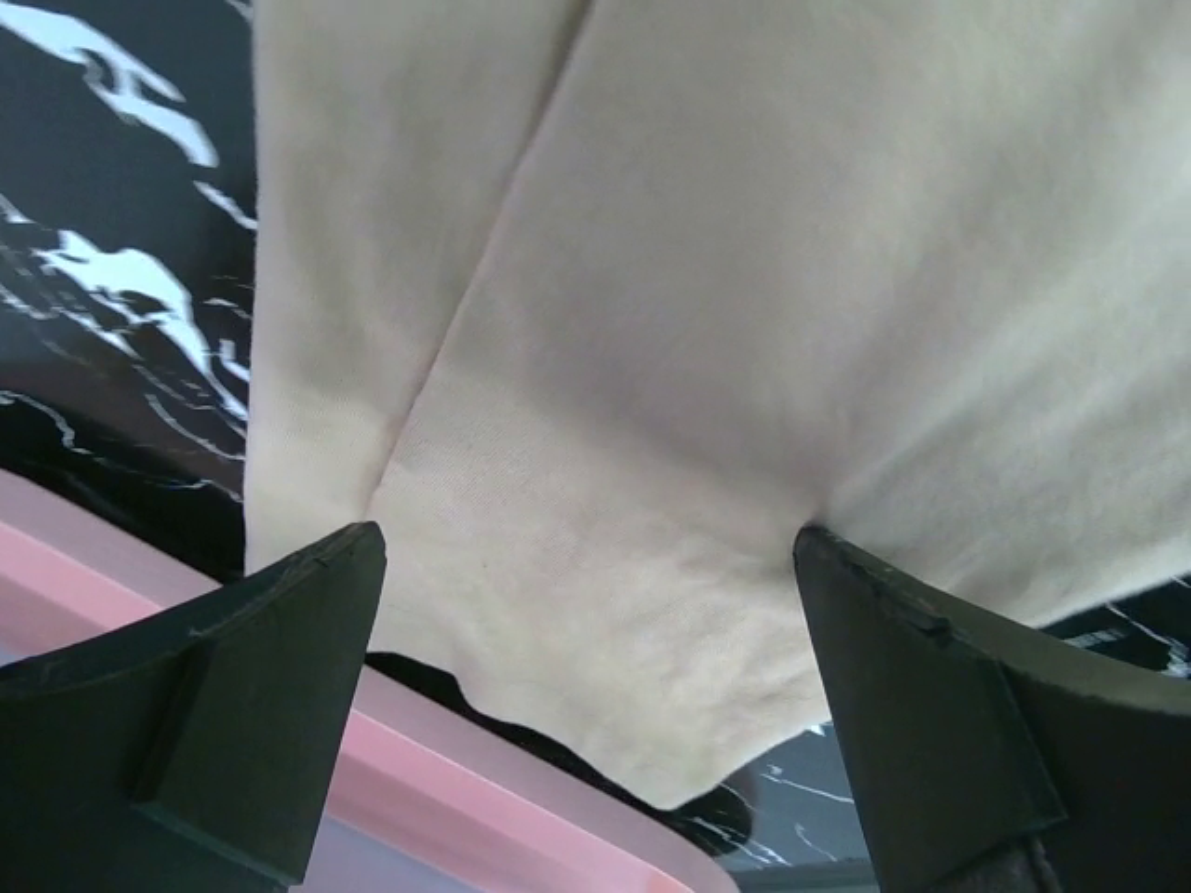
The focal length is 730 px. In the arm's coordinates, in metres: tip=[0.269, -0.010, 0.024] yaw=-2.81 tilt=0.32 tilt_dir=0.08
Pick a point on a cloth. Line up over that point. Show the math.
Cloth: at (642, 287)
Going straight down, the gripper lands at: (601, 516)
Error right in the image ≈ 0.005 m
Error up in the image ≈ 0.055 m
Image right, in the arm's axes = (cos(yaw), sin(yaw)) = (cos(-2.81), sin(-2.81)) = (-0.946, -0.326)
Image up, in the arm's axes = (-sin(yaw), cos(yaw)) = (0.326, -0.946)
Move = error right * image right + error up * image up = 0.005 * (-0.946, -0.326) + 0.055 * (0.326, -0.946) = (0.013, -0.054) m
Goal = tip + move = (0.269, -0.010) + (0.013, -0.054) = (0.282, -0.064) m
Distance to move = sqrt(0.013^2 + (-0.054)^2) = 0.056 m
Lined up before the move (within 0.02 m)? 0.056 >= 0.02, so no
